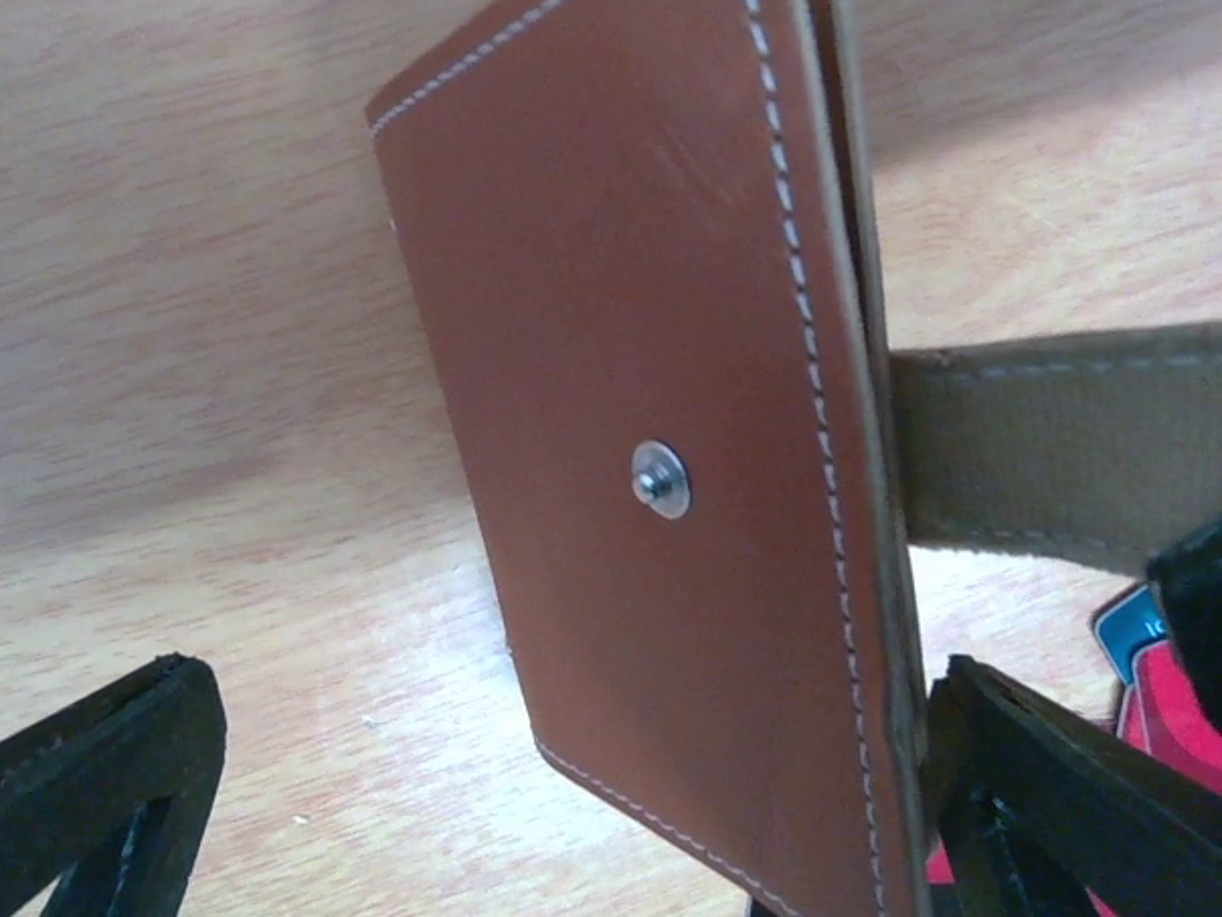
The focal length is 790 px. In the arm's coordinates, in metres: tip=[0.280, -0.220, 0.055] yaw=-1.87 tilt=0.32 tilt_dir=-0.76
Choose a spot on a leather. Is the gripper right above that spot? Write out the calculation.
Leather: at (636, 239)
Spot straight below the gripper: (553, 631)
Offset right in the image ≈ 0.004 m
Offset up in the image ≈ 0.054 m
Image right, in the arm's axes = (cos(yaw), sin(yaw)) = (cos(-1.87), sin(-1.87)) = (-0.295, -0.956)
Image up, in the arm's axes = (-sin(yaw), cos(yaw)) = (0.956, -0.295)
Move = offset right × image right + offset up × image up = 0.004 × (-0.295, -0.956) + 0.054 × (0.956, -0.295) = (0.050, -0.020) m
Goal = tip + move = (0.280, -0.220) + (0.050, -0.020) = (0.330, -0.240) m
Length of the move = √(0.050² + (-0.020)²) = 0.054 m
Lined up (within 0.02 m)? 0.054 ≥ 0.02, so no
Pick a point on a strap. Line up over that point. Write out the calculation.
Strap: at (1057, 446)
Spot straight below the gripper: (553, 631)
Offset right in the image ≈ 0.037 m
Offset up in the image ≈ 0.036 m
Image right, in the arm's axes = (cos(yaw), sin(yaw)) = (cos(-1.87), sin(-1.87)) = (-0.295, -0.956)
Image up, in the arm's axes = (-sin(yaw), cos(yaw)) = (0.956, -0.295)
Move = offset right × image right + offset up × image up = 0.037 × (-0.295, -0.956) + 0.036 × (0.956, -0.295) = (0.024, -0.046) m
Goal = tip + move = (0.280, -0.220) + (0.024, -0.046) = (0.304, -0.266) m
Length of the move = √(0.024² + (-0.046)²) = 0.052 m
Lined up to begin with (within 0.02 m)? 0.052 ≥ 0.02, so no
